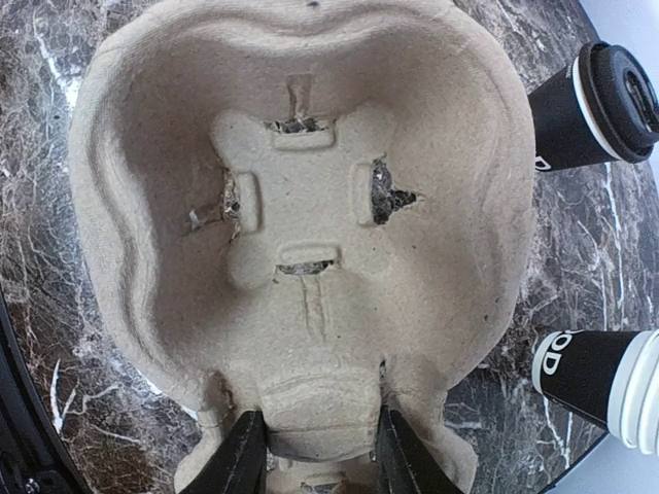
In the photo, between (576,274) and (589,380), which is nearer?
(589,380)

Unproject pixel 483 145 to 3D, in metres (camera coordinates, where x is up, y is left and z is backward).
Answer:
(0.024, -0.038, -0.073)

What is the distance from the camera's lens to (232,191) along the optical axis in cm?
10.8

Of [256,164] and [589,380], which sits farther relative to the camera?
[589,380]

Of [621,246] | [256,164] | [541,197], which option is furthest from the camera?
[621,246]

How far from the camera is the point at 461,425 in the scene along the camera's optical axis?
0.243 metres

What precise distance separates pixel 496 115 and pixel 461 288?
0.046m

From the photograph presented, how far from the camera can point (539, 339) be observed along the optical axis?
0.859 feet

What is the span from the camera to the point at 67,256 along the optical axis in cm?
19.2

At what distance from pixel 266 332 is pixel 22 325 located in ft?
0.680

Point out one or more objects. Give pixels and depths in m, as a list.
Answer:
- black lid (592, 103): 0.158 m
- tray (299, 185): 0.111 m
- white-lidded cup (592, 376): 0.190 m

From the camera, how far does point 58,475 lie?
176 millimetres

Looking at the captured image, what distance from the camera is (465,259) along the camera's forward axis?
0.086 m

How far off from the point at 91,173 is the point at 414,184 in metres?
0.085

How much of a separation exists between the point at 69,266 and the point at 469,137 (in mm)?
234

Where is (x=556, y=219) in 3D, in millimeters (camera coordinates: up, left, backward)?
(26, -216, -272)

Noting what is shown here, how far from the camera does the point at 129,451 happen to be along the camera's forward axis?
192mm

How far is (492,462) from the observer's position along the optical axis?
9.78 inches
